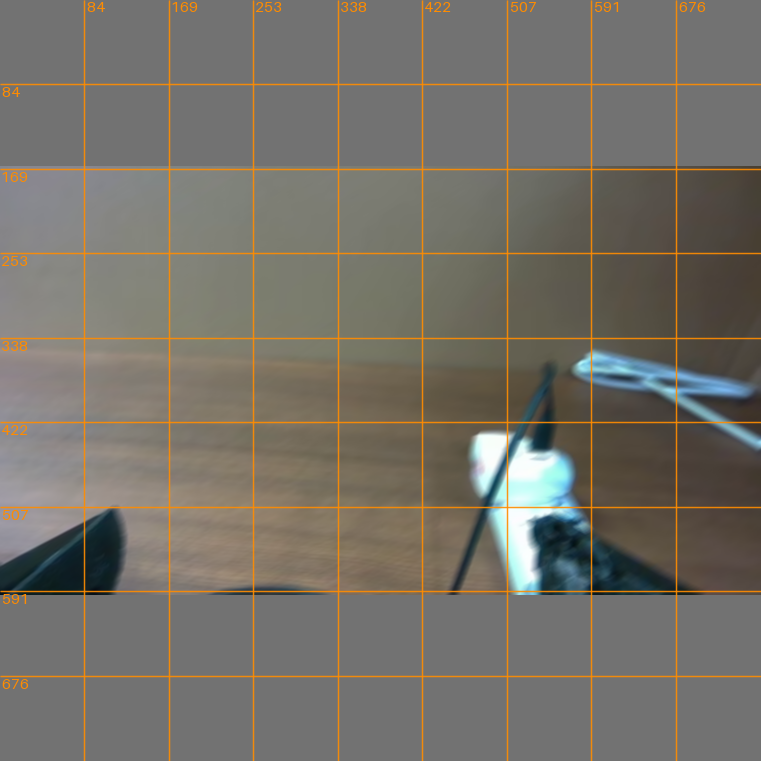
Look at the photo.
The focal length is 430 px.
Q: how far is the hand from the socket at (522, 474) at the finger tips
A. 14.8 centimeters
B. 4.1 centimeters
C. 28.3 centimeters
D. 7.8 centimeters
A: C
